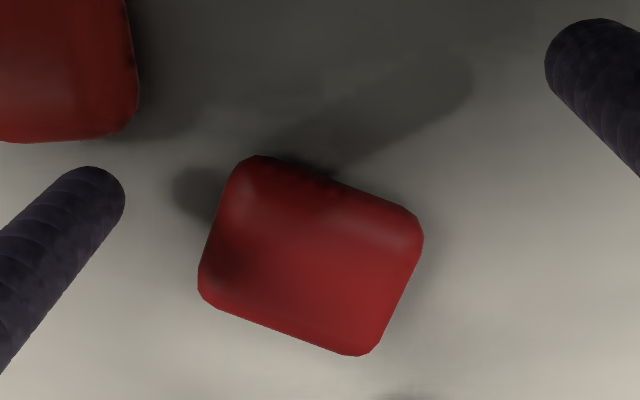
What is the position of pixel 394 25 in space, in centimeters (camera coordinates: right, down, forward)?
(1.9, -4.5, 13.8)

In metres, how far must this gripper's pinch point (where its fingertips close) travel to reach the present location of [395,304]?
0.020

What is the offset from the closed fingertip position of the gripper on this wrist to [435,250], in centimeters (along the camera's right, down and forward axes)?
(2.4, 0.4, 1.6)

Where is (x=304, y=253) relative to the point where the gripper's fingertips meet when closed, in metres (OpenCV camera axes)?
(-0.013, 0.003, -0.005)

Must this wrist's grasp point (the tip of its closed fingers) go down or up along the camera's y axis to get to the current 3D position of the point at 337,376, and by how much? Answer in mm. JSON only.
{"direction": "down", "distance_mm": 46}

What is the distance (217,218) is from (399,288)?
5.0 centimetres

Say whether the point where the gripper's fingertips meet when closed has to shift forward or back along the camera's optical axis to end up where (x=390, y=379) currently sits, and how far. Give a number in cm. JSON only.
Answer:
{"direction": "forward", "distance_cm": 3.1}

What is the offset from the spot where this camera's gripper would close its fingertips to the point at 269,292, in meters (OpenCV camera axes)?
(-0.023, 0.014, 0.000)

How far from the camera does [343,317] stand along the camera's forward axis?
14.1cm

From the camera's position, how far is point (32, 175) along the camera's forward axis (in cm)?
15.9

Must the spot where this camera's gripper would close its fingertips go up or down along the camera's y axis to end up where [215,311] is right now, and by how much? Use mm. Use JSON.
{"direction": "down", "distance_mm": 24}

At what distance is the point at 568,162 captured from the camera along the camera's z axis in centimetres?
14.5

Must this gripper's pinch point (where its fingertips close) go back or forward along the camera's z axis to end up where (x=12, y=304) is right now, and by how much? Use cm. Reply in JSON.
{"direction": "back", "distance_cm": 5.0}

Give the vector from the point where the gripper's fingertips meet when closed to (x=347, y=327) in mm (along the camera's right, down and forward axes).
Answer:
(-2, 23, 1)

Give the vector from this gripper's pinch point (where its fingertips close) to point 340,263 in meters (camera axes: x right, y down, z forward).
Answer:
(-0.004, 0.005, -0.004)

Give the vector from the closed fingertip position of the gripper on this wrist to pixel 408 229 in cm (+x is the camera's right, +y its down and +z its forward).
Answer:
(1.3, -0.3, -0.5)

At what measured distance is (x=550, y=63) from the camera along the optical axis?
0.104m

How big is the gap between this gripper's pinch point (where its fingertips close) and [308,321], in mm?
25

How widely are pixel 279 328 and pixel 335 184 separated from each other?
42 mm

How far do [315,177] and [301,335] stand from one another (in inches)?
1.68
